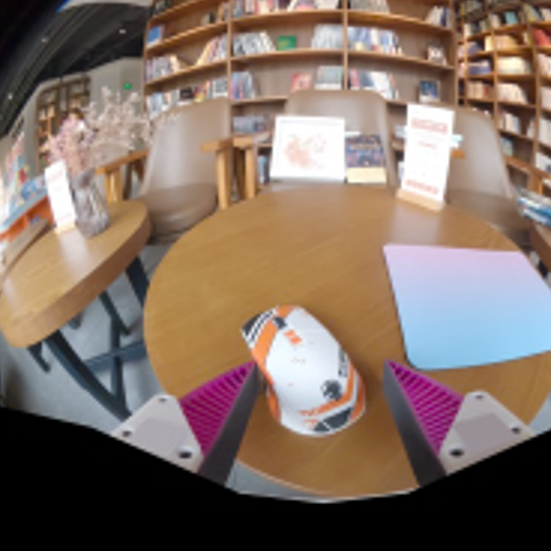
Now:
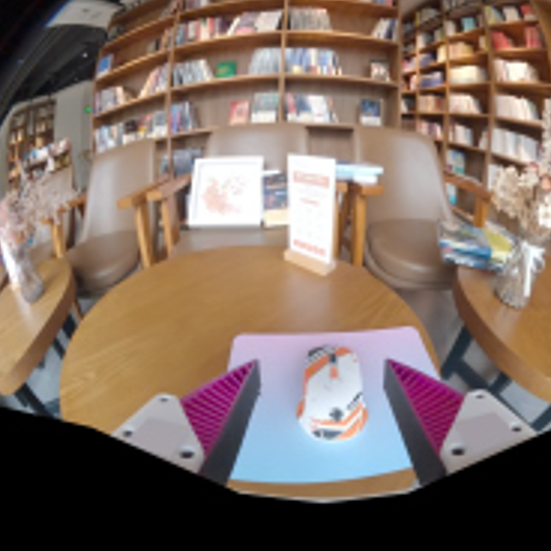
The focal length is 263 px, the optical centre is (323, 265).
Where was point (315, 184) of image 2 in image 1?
[433, 129]
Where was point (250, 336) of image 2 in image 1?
[397, 246]
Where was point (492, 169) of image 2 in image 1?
[539, 157]
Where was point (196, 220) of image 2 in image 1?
[277, 172]
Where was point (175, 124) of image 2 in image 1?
[235, 92]
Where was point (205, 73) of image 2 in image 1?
[266, 45]
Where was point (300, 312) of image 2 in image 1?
[431, 233]
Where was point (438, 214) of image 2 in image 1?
[500, 189]
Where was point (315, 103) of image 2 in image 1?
[378, 79]
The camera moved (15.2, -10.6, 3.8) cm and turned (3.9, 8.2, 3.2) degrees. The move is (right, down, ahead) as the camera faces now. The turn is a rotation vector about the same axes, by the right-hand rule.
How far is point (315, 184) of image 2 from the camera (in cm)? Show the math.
Same point in image 1: (433, 129)
Lens distortion: too large to triangulate
Depth by eye ≈ 44.1 cm
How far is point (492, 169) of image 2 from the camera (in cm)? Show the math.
Same point in image 1: (539, 157)
Lens distortion: too large to triangulate
Depth by eye ≈ 192.7 cm
